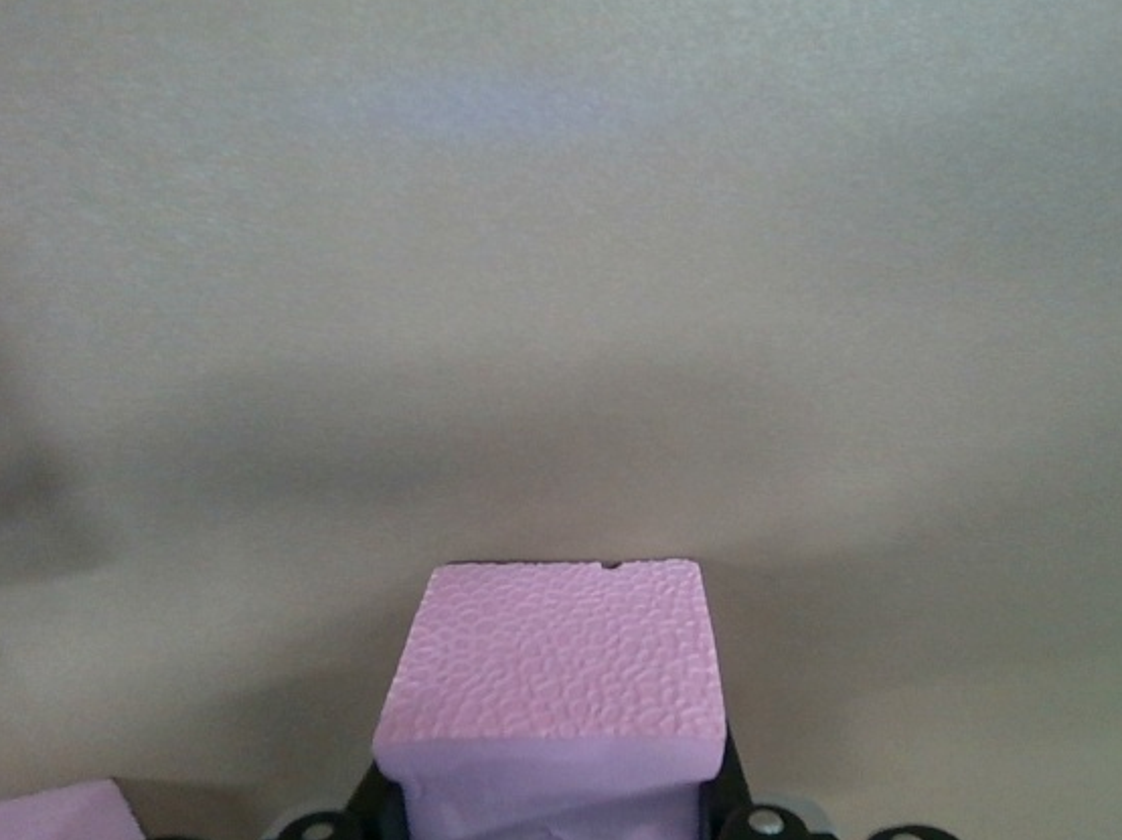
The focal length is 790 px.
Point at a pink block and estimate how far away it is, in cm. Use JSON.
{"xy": [553, 727], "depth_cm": 12.6}
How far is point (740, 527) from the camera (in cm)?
17.5
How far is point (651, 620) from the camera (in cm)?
15.4
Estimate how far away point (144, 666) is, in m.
0.190
